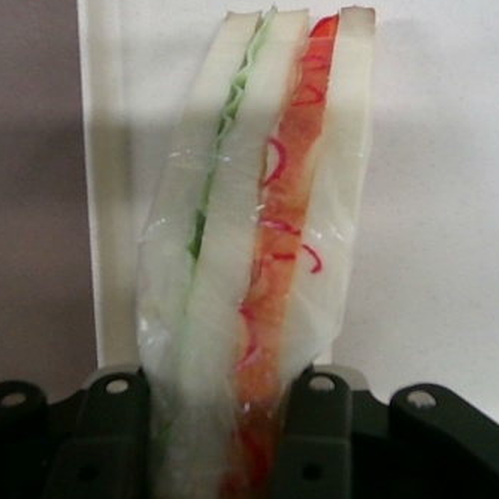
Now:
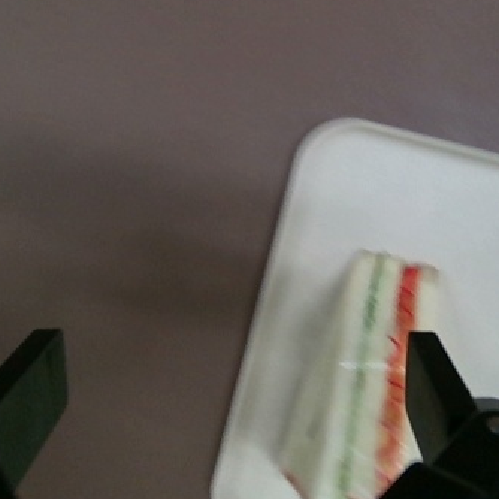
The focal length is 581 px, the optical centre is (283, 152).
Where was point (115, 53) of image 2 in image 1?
out of view
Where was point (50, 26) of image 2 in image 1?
out of view
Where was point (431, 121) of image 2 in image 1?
out of view
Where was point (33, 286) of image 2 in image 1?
out of view
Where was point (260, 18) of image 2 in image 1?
out of view
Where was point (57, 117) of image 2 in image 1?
out of view
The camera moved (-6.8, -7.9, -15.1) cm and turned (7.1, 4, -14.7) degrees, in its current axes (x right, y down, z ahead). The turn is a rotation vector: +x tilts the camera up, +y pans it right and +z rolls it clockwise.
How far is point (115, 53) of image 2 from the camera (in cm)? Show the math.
Match in image 1: out of view, so can't triangulate
Depth: about 36.6 cm
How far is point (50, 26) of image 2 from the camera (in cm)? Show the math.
Match in image 1: out of view, so can't triangulate
Depth: about 36.8 cm
